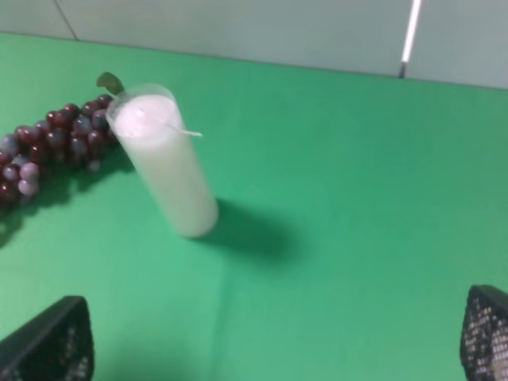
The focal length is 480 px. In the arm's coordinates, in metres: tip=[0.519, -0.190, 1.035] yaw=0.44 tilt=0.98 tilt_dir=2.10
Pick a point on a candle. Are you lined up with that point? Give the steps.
Candle: pixel (167, 163)
Going straight down, the gripper lands: below the picture
Offset right in the picture ~ -0.087 m
Offset up in the picture ~ 0.172 m
Picture right, in the arm's axes = (cos(yaw), sin(yaw)) = (cos(0.44), sin(0.44)) = (0.905, 0.426)
Picture up, in the arm's axes = (-sin(yaw), cos(yaw)) = (-0.426, 0.905)
Move = offset right * picture right + offset up * picture up = -0.087 * (0.905, 0.426) + 0.172 * (-0.426, 0.905) = (-0.152, 0.119) m
Target = tip + move = (0.519, -0.190) + (-0.152, 0.119) = (0.367, -0.071) m
Distance to move = sqrt((-0.152)**2 + 0.119**2) = 0.193 m
Lined up (within 0.02 m)? 0.193 >= 0.02, so no
